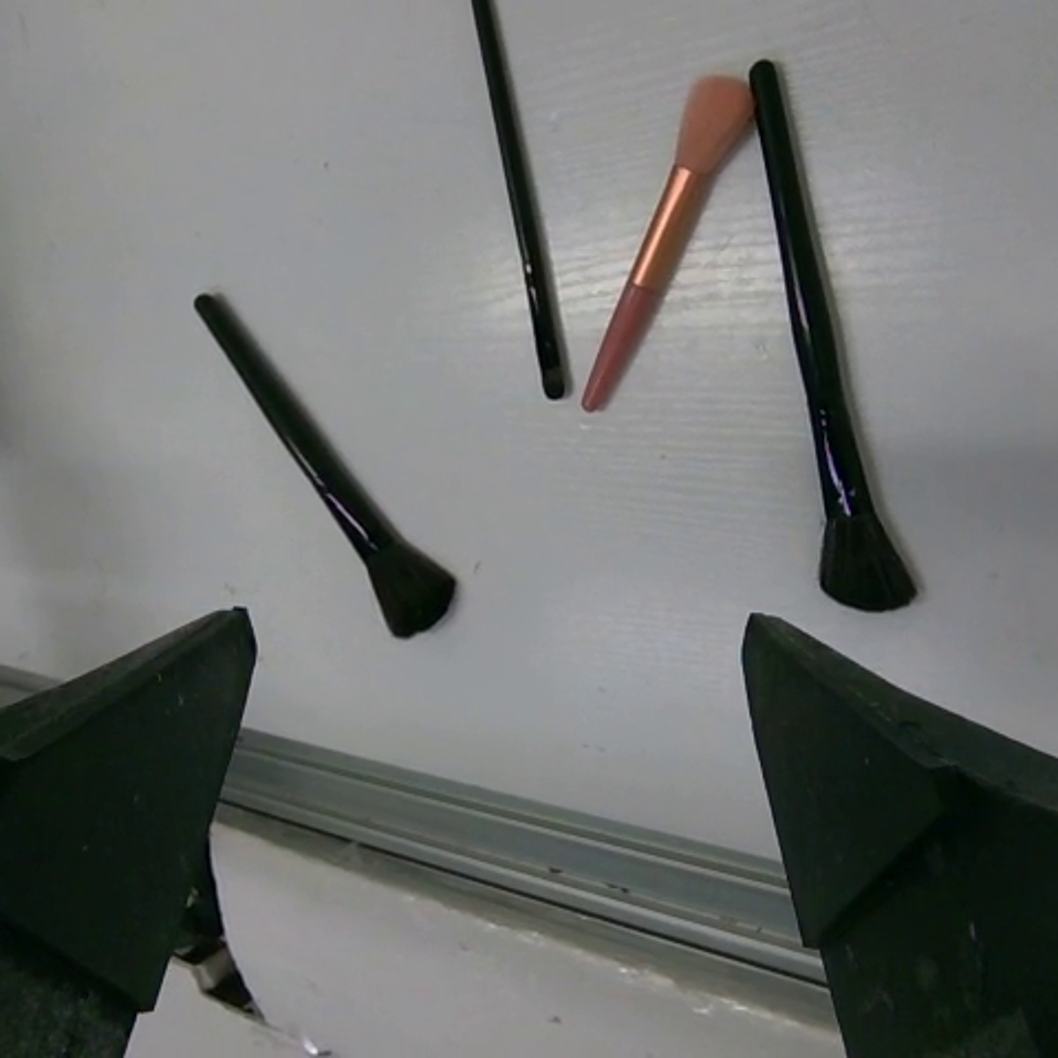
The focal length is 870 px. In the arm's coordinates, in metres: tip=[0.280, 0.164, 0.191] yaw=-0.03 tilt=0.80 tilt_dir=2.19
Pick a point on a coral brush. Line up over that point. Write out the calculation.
Coral brush: at (649, 243)
Going straight down, the gripper lands at: (788, 467)
Gap right in the image ≈ -0.049 m
Gap up in the image ≈ 0.073 m
Image right, in the arm's axes = (cos(yaw), sin(yaw)) = (cos(-0.03), sin(-0.03)) = (1.000, -0.030)
Image up, in the arm's axes = (-sin(yaw), cos(yaw)) = (0.030, 1.000)
Move = gap right × image right + gap up × image up = -0.049 × (1.000, -0.030) + 0.073 × (0.030, 1.000) = (-0.047, 0.074) m
New position = tip + move = (0.280, 0.164) + (-0.047, 0.074) = (0.233, 0.238) m
Distance to move = √((-0.047)² + 0.074²) = 0.088 m
Lined up already (within 0.02 m)? 0.088 ≥ 0.02, so no
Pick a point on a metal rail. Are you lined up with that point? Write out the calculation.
Metal rail: at (530, 849)
Going straight down, the gripper lands at: (788, 467)
Gap right in the image ≈ -0.109 m
Gap up in the image ≈ -0.195 m
Image right, in the arm's axes = (cos(yaw), sin(yaw)) = (cos(-0.03), sin(-0.03)) = (1.000, -0.030)
Image up, in the arm's axes = (-sin(yaw), cos(yaw)) = (0.030, 1.000)
Move = gap right × image right + gap up × image up = -0.109 × (1.000, -0.030) + (-0.195) × (0.030, 1.000) = (-0.115, -0.192) m
New position = tip + move = (0.280, 0.164) + (-0.115, -0.192) = (0.165, -0.028) m
Distance to move = √((-0.115)² + (-0.192)²) = 0.224 m
Lined up (within 0.02 m)? 0.224 ≥ 0.02, so no
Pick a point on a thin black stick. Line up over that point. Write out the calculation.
Thin black stick: at (521, 199)
Going straight down, the gripper lands at: (788, 467)
Gap right in the image ≈ -0.100 m
Gap up in the image ≈ 0.090 m
Image right, in the arm's axes = (cos(yaw), sin(yaw)) = (cos(-0.03), sin(-0.03)) = (1.000, -0.030)
Image up, in the arm's axes = (-sin(yaw), cos(yaw)) = (0.030, 1.000)
Move = gap right × image right + gap up × image up = -0.100 × (1.000, -0.030) + 0.090 × (0.030, 1.000) = (-0.097, 0.093) m
New position = tip + move = (0.280, 0.164) + (-0.097, 0.093) = (0.183, 0.257) m
Distance to move = √((-0.097)² + 0.093²) = 0.134 m
Lined up already (within 0.02 m)? 0.134 ≥ 0.02, so no
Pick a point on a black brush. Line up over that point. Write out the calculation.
Black brush: at (322, 468)
Going straight down, the gripper lands at: (788, 467)
Gap right in the image ≈ -0.205 m
Gap up in the image ≈ -0.019 m
Image right, in the arm's axes = (cos(yaw), sin(yaw)) = (cos(-0.03), sin(-0.03)) = (1.000, -0.030)
Image up, in the arm's axes = (-sin(yaw), cos(yaw)) = (0.030, 1.000)
Move = gap right × image right + gap up × image up = -0.205 × (1.000, -0.030) + (-0.019) × (0.030, 1.000) = (-0.206, -0.013) m
New position = tip + move = (0.280, 0.164) + (-0.206, -0.013) = (0.074, 0.151) m
Distance to move = √((-0.206)² + (-0.013)²) = 0.206 m
Lined up already (within 0.02 m)? 0.206 ≥ 0.02, so no
